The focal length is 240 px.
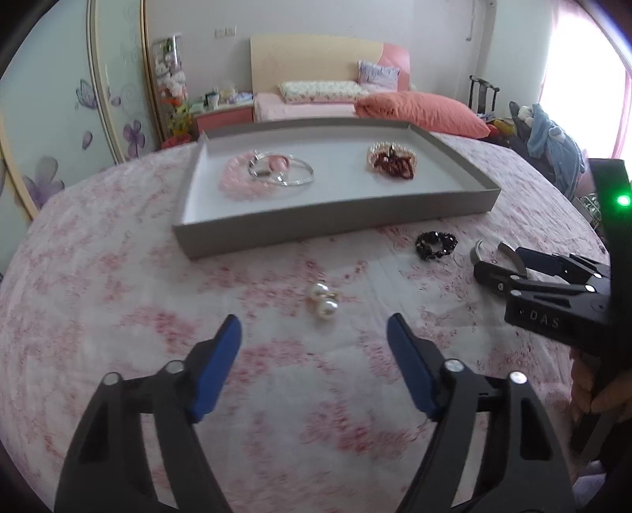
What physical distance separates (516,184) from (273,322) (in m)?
0.46

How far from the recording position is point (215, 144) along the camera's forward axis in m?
0.29

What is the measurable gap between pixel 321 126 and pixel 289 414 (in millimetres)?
346

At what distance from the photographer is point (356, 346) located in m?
0.14

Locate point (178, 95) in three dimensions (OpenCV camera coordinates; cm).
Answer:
(-108.2, -128.3, 136.9)

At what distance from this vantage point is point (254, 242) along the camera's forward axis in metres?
0.18

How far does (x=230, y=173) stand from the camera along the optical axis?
0.24 m

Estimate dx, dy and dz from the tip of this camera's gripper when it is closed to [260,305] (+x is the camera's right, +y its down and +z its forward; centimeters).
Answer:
(-3.5, -0.4, 2.1)

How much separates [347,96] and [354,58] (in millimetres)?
595

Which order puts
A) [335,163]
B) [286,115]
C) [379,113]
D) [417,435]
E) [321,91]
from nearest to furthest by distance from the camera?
[417,435] < [335,163] < [379,113] < [286,115] < [321,91]

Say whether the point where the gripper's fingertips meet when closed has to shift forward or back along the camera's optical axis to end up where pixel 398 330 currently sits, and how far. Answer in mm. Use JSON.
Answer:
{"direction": "back", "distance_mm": 34}

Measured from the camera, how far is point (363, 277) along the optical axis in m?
0.17

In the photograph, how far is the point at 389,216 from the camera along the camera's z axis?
194 mm

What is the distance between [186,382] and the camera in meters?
0.06

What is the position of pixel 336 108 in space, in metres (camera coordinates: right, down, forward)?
(0.145, -0.999, 1.408)

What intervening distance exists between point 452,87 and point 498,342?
10.371 ft

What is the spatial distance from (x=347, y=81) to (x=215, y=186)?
2084mm

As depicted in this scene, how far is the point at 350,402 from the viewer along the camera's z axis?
11.3cm

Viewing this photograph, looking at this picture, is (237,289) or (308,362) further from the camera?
(237,289)

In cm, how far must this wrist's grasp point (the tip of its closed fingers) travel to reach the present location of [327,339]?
1.8

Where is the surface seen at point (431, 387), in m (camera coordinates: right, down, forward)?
(0.038, 0.042, 0.064)

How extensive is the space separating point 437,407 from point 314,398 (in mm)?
76

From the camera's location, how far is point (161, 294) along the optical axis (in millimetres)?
151

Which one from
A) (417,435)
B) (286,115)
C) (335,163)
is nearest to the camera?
(417,435)

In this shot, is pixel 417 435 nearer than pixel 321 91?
Yes

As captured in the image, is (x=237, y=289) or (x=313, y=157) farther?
(x=313, y=157)

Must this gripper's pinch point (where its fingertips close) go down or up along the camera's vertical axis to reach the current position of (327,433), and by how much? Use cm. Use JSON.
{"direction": "down", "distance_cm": 5.7}
